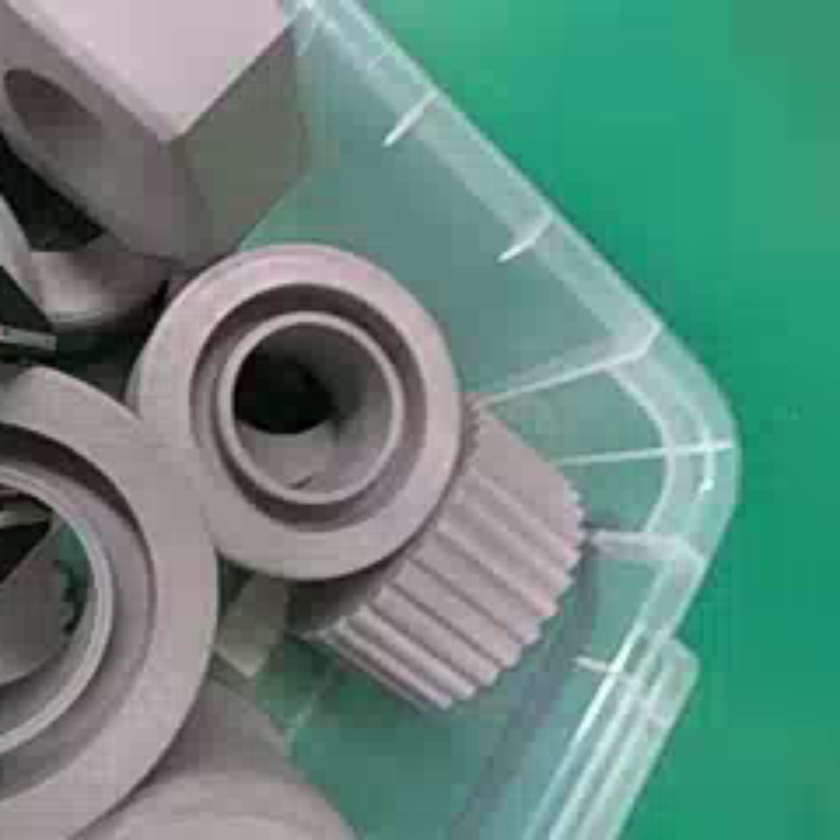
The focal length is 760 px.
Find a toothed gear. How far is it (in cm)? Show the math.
Position in the image: (432, 621)
Opposite edges: (367, 671), (553, 471)
Size in the image = sqrt((553 - 367)**2 + (671 - 471)**2) = 273 px
Real size ~ 9.2 cm
Depth = focal length * real size / size in the image = 760 * 9.2 / 273 = 25.6 cm
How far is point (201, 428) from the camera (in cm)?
21.2
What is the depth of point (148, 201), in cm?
20.9
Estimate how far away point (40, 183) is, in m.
0.258
